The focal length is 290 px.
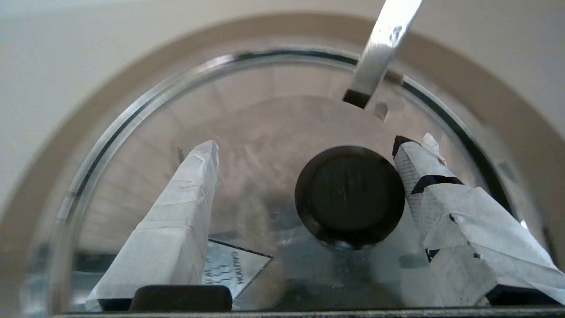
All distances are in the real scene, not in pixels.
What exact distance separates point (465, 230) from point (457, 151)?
0.106 m

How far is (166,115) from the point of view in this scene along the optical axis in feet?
0.600

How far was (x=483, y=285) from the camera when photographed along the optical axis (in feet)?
0.212

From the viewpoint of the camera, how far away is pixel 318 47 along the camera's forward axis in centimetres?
19.3

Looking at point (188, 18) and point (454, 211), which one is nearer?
point (454, 211)

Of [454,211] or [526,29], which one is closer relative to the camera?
[454,211]

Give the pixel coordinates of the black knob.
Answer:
[350,194]

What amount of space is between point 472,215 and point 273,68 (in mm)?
149

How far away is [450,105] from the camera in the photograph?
6.70 inches

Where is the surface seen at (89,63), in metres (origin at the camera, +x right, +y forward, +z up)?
(-0.143, 0.208, 0.071)

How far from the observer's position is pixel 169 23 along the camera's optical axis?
0.219 m

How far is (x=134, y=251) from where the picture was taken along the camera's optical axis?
70 mm

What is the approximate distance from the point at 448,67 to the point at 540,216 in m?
0.103

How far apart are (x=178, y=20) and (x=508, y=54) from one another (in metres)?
0.239

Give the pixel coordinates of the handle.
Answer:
(382,49)

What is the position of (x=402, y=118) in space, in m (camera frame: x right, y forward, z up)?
(0.073, 0.174, 0.025)

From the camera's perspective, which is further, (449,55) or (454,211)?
(449,55)

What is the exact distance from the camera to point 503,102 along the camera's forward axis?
17.5cm

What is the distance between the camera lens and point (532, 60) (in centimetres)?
18.7
